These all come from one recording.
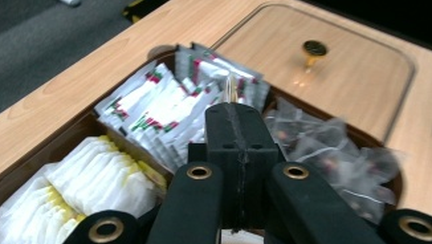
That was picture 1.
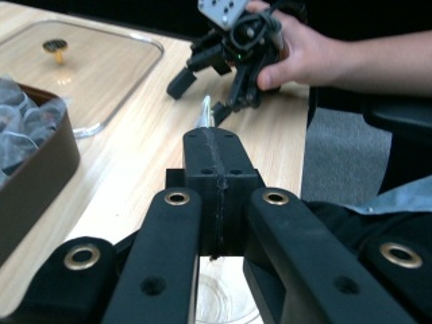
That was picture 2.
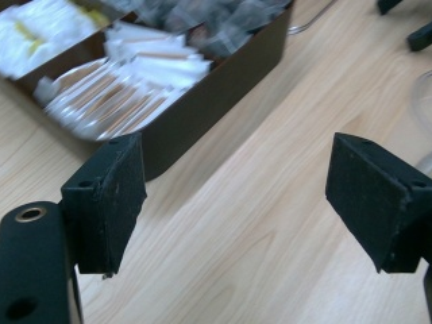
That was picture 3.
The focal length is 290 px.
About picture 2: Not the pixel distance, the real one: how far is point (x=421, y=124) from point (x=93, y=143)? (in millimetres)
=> about 379mm
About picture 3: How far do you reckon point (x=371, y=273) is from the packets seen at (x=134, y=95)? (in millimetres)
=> about 214mm
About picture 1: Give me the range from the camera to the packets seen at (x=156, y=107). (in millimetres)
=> about 270mm
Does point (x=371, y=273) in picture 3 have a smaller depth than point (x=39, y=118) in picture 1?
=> yes
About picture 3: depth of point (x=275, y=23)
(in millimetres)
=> about 258mm
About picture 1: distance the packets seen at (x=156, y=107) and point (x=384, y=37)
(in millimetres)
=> about 382mm
